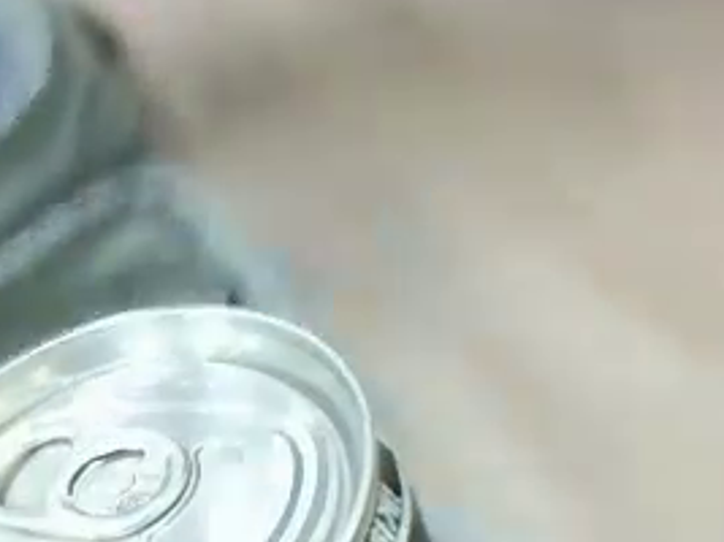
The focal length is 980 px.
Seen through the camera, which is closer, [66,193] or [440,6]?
[66,193]

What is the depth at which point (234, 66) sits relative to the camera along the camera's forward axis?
0.47 metres

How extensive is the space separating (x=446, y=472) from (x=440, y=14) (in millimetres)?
220

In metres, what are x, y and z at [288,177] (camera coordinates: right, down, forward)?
(-0.031, -0.041, 0.428)

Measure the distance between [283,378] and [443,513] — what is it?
16.6 centimetres

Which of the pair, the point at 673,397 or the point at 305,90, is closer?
the point at 673,397

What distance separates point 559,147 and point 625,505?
0.15 m

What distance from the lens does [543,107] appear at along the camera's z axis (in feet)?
1.38

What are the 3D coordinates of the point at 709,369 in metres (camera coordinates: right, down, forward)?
(0.131, 0.033, 0.354)

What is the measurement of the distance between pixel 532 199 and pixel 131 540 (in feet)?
1.05

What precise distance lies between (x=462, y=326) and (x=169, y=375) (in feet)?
0.88

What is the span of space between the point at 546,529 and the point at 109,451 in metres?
0.26

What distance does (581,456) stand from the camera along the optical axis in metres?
0.35

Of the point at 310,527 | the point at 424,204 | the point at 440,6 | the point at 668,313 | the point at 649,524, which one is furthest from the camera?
the point at 440,6

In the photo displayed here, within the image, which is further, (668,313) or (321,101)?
(321,101)

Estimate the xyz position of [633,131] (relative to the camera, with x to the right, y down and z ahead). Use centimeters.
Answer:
(11.6, -6.1, 40.7)

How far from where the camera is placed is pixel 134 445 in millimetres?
112

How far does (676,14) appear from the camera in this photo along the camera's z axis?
1.421 feet

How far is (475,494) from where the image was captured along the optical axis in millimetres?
349

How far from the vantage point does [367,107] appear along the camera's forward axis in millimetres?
438

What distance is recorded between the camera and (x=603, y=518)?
0.34 meters

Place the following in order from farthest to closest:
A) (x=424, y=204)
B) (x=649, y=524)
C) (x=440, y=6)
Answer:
(x=440, y=6) → (x=424, y=204) → (x=649, y=524)

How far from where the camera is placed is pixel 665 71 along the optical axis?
1.376 feet
